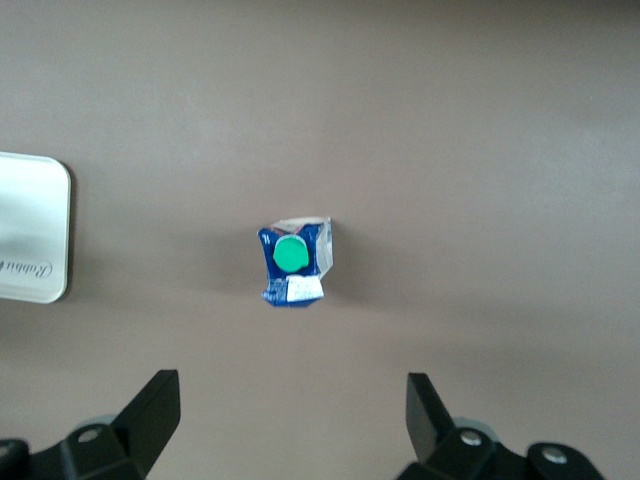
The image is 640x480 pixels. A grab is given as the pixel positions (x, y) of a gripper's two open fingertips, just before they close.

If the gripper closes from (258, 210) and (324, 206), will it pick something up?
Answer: No

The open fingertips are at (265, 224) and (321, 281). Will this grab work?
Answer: No

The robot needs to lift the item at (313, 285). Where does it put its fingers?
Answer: [[260, 268], [332, 262]]

